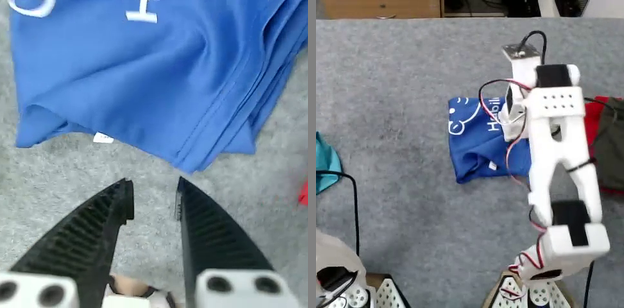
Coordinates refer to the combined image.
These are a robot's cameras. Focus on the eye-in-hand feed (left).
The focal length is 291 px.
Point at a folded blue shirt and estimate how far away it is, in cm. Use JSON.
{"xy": [142, 83], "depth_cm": 18.5}
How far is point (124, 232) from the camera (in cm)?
25.8
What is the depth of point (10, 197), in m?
0.249
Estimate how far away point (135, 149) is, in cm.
22.4
